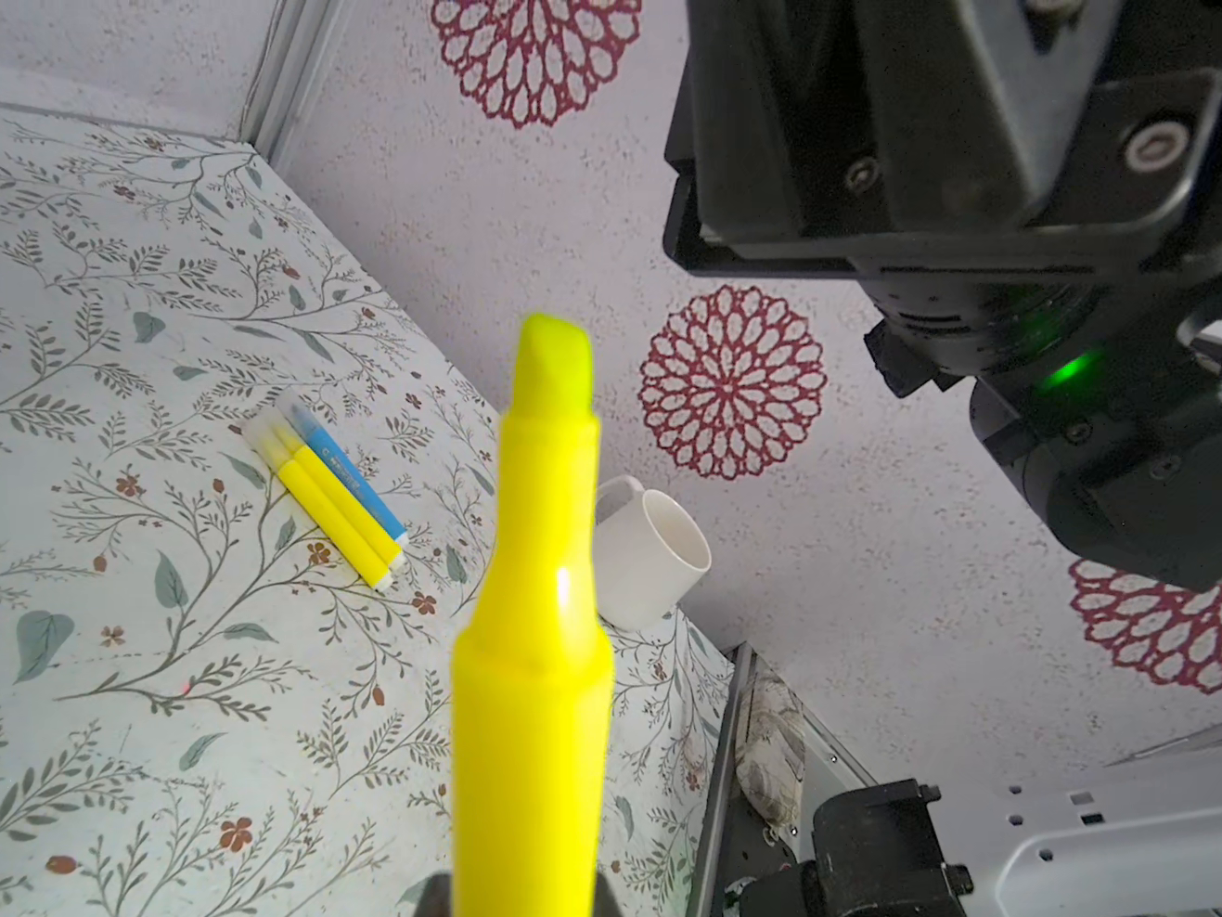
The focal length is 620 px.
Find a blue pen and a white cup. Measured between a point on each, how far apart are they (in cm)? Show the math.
Blue pen: pixel (298, 411), depth ≈ 42.7 cm
White cup: pixel (650, 550), depth ≈ 50.6 cm
Gap across the image ≈ 27.1 cm
Depth gap = 50.6 - 42.7 = 7.9 cm
Straight-line distance = √(gap across the image² + depth gap²) = √(27.1² + 7.9²) = 28.2 cm
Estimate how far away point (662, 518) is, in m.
0.566
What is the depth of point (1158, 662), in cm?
54.9
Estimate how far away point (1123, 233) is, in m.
0.083
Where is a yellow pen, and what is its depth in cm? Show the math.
Location: (533, 647)
Edge pixels: (452, 714), (609, 714)
Apparent size = 609 - 452 = 157 px
Physical size ≈ 1.5 cm
Distance from the camera = focal length × physical size / apparent size = 620 × 1.5 / 157 = 5.9 cm
